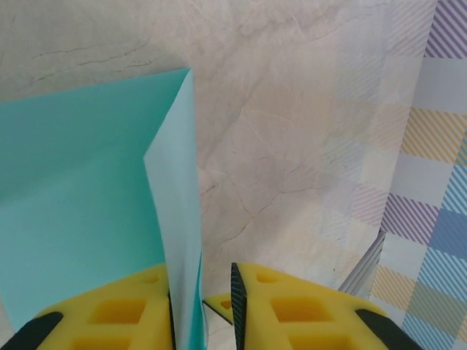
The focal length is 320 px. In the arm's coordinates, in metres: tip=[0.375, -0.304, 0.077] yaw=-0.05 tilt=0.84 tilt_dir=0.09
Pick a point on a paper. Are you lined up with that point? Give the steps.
Paper: pixel (51, 180)
Going straight down, the gripper lands at: (103, 213)
Gap right in the picture ≈ -0.018 m
Gap up in the picture ≈ 0.020 m
Picture right, in the arm's axes = (cos(yaw), sin(yaw)) = (cos(-0.05), sin(-0.05)) = (0.999, -0.050)
Picture up, in the arm's axes = (-sin(yaw), cos(yaw)) = (0.050, 0.999)
Move = gap right × picture right + gap up × picture up = -0.018 × (0.999, -0.050) + 0.020 × (0.050, 0.999) = (-0.017, 0.021) m
Target = tip + move = (0.375, -0.304) + (-0.017, 0.021) = (0.358, -0.283) m
Distance to move = √((-0.017)² + 0.021²) = 0.027 m
Lined up (within 0.02 m)? 0.027 ≥ 0.02, so no
